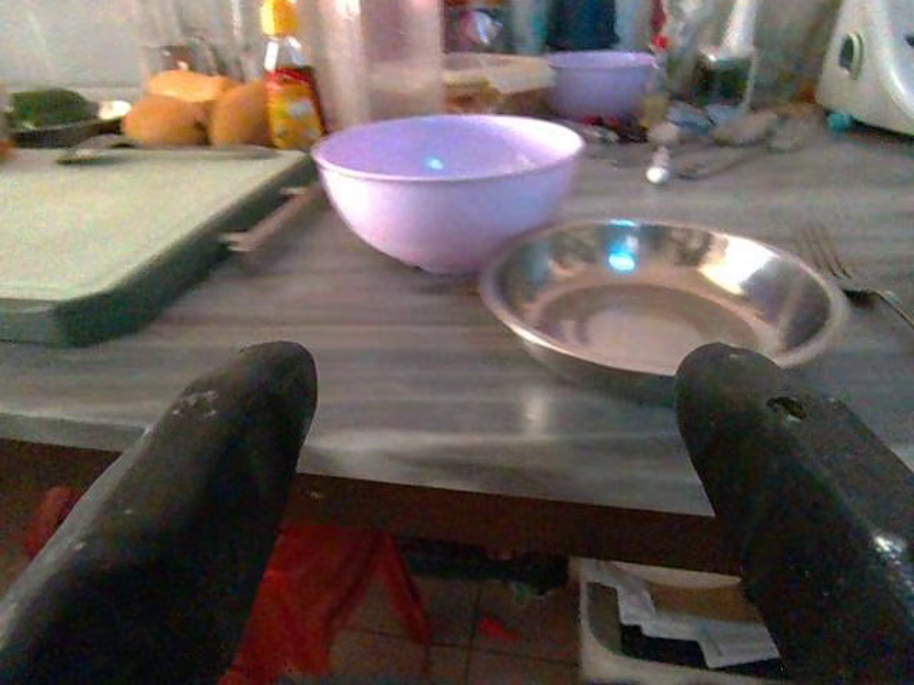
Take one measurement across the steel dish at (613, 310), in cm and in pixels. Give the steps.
Actual span ≈ 14.1 cm
Edges: (485, 304), (844, 321)
Span in pixels = √((844 - 485)² + (321 - 304)²) = 359 px
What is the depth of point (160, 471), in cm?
6.2
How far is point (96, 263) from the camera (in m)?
0.304
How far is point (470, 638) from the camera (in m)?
0.874
